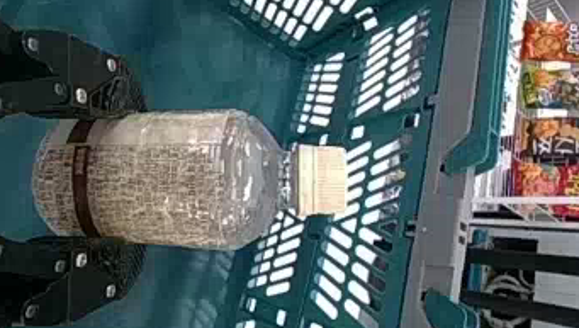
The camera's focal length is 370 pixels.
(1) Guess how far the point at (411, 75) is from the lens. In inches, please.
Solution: 11.9 inches, roughly.
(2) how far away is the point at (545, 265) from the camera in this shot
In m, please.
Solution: Looks like 1.045 meters.
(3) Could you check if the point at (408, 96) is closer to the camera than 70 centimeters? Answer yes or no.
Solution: Yes.
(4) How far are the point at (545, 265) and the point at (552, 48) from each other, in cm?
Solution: Estimated: 69.9 centimeters.
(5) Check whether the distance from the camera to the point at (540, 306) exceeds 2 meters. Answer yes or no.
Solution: No.
